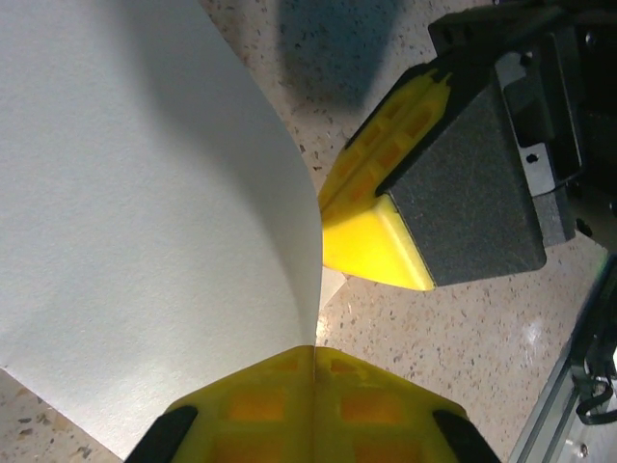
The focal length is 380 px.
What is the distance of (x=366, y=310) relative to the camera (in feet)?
0.548

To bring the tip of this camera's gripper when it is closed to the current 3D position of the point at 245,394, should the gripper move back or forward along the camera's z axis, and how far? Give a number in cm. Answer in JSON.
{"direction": "back", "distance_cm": 2.3}

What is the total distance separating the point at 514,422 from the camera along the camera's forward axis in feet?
0.796

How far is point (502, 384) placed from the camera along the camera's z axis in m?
0.234

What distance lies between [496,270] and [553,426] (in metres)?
0.251

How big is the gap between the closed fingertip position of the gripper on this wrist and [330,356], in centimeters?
1.2

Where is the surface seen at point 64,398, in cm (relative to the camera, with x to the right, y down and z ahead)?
(-6.7, 4.6, 10.1)

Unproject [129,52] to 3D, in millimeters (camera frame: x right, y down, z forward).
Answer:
(-53, -53, 111)

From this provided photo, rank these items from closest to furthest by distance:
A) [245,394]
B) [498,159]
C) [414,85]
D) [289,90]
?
[245,394], [498,159], [414,85], [289,90]

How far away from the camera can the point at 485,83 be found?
8.5 centimetres

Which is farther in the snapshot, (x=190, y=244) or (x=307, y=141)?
(x=307, y=141)

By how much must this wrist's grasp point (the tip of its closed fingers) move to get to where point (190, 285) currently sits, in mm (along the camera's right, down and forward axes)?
(-40, -16, 29)

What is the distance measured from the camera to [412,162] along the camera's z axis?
0.302 feet

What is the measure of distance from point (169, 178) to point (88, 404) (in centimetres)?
6.9

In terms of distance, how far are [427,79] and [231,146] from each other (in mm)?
66

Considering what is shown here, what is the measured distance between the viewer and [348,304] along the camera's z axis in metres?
0.161

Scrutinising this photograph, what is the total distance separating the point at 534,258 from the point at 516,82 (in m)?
0.048

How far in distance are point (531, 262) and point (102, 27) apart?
0.140m

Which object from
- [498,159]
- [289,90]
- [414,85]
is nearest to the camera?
[498,159]

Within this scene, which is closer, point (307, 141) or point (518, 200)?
point (518, 200)

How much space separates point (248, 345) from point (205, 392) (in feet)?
0.213

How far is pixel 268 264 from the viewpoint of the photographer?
0.138 meters

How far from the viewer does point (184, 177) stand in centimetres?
12.1

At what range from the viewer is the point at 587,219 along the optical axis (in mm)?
108

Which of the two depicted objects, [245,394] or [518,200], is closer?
[245,394]

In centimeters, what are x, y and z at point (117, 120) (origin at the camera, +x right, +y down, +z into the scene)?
(-5.6, -3.3, 11.0)

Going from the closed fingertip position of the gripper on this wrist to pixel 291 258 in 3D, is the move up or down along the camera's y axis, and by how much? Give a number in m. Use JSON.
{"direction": "up", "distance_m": 0.024}
